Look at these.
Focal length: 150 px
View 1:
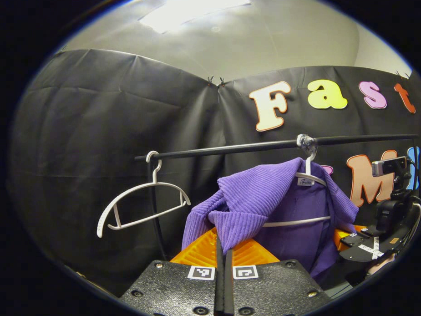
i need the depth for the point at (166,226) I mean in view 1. 23.3 inches
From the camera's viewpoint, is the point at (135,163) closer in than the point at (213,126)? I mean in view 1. Yep
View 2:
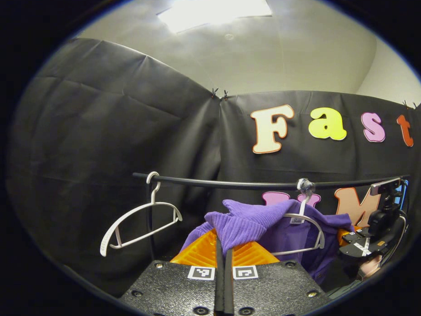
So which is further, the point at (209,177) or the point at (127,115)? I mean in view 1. The point at (209,177)
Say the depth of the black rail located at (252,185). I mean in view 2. 11.5 inches
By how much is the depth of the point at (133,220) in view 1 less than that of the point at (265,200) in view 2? 9.3 inches
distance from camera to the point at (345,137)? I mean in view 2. 20.8 inches
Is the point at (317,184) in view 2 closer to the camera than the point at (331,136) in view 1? Yep
